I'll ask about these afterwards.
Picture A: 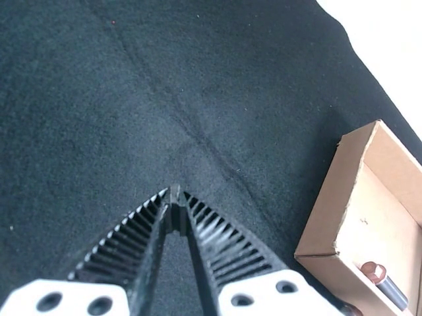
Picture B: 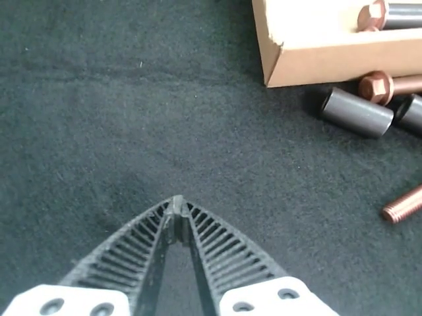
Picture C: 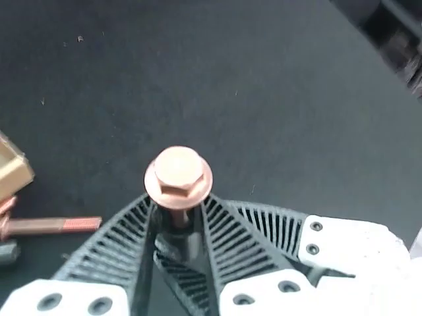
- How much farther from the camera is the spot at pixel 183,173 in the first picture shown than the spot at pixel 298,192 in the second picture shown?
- 3.2 inches.
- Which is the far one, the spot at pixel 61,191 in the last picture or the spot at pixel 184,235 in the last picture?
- The spot at pixel 61,191 in the last picture.
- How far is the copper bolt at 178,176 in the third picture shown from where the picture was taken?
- 4.1 inches.
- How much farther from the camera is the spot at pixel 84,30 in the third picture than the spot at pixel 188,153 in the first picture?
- 3.3 inches.
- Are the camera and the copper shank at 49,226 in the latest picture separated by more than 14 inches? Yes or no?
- No.
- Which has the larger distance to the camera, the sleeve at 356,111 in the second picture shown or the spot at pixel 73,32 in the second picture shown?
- The spot at pixel 73,32 in the second picture shown.
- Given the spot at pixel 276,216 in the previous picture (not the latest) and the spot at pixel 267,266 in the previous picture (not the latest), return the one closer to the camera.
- The spot at pixel 267,266 in the previous picture (not the latest).
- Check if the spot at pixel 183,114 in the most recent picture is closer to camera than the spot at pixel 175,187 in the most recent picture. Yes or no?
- No.
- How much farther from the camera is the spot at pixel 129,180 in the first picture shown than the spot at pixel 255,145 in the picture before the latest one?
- 1.5 inches.
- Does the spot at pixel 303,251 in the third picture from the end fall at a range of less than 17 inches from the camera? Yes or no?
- Yes.
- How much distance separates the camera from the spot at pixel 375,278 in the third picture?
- 4.6 inches.
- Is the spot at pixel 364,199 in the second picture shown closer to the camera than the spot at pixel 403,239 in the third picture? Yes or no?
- Yes.
